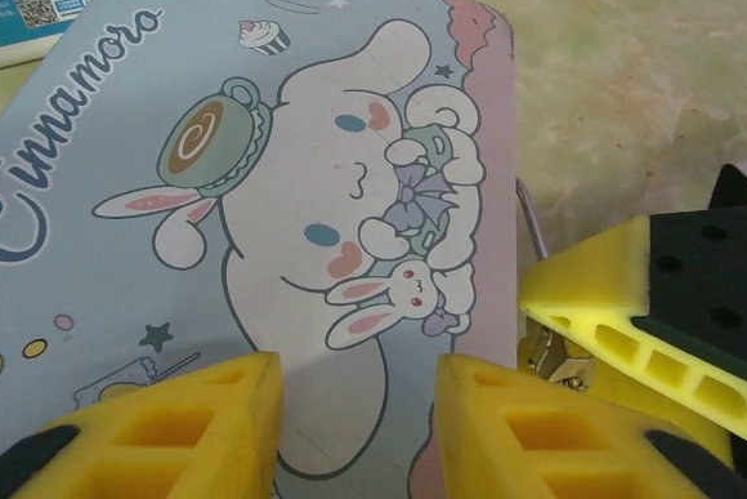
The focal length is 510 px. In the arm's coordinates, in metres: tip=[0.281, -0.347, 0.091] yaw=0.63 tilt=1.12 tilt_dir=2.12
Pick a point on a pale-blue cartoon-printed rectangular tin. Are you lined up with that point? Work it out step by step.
Pale-blue cartoon-printed rectangular tin: at (258, 154)
Where the gripper would land, going straight down: (350, 361)
Gap right in the picture ≈ -0.024 m
Gap up in the picture ≈ 0.050 m
Picture right, in the arm's axes = (cos(yaw), sin(yaw)) = (cos(0.63), sin(0.63)) = (0.808, 0.589)
Picture up, in the arm's axes = (-sin(yaw), cos(yaw)) = (-0.589, 0.808)
Move = gap right · picture right + gap up · picture up = -0.024 · (0.808, 0.589) + 0.050 · (-0.589, 0.808) = (-0.049, 0.026) m
Goal = tip + move = (0.281, -0.347) + (-0.049, 0.026) = (0.232, -0.321) m
Length of the move = √((-0.049)² + 0.026²) = 0.055 m
Lined up (within 0.02 m)? 0.055 ≥ 0.02, so no
